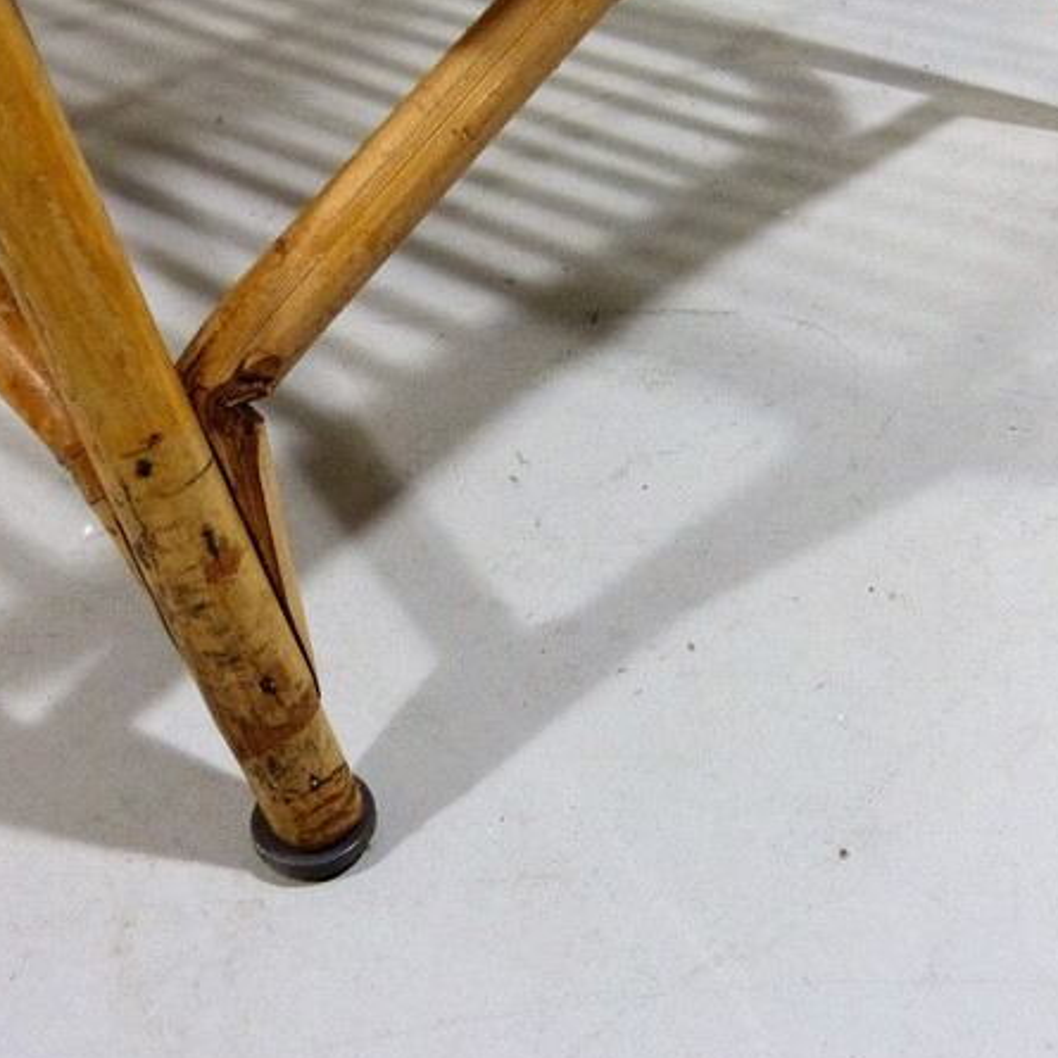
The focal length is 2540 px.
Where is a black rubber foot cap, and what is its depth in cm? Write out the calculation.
Location: (317, 854)
Edge pixels: (260, 857), (372, 835)
Span in pixels = sqrt((372 - 260)^2 + (857 - 835)^2) = 114 px
Physical span ≈ 3.3 cm
Distance = focal length * physical span / span in pixels = 2540 * 3.3 / 114 = 73.5 cm
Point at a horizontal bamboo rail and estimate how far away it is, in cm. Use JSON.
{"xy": [500, 65], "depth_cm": 73.4}
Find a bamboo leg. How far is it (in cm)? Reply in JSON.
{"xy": [72, 276], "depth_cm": 62.8}
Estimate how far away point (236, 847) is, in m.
0.75
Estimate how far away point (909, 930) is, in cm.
72.9
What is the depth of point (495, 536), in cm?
84.9
